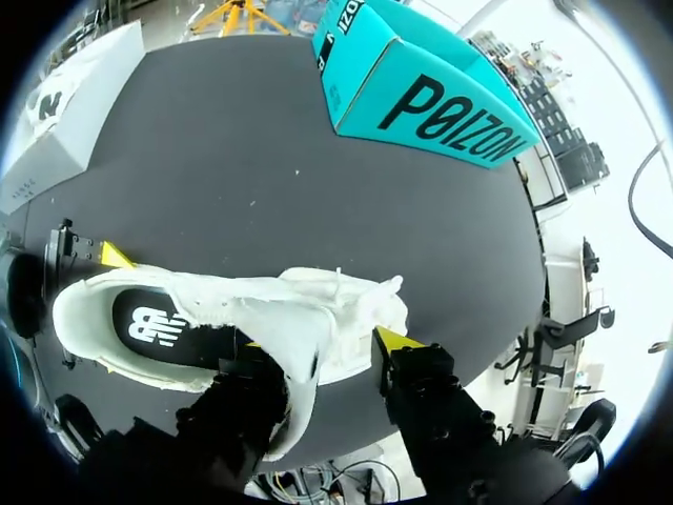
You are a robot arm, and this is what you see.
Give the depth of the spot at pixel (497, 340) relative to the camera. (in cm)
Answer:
32 centimetres.
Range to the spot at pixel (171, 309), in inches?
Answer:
5 inches.
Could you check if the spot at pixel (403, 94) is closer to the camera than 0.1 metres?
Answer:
Nope.
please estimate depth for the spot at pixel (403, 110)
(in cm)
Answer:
23 centimetres.
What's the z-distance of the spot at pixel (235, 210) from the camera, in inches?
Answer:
8 inches.
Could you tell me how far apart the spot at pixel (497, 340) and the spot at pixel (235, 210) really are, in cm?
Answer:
47 centimetres.
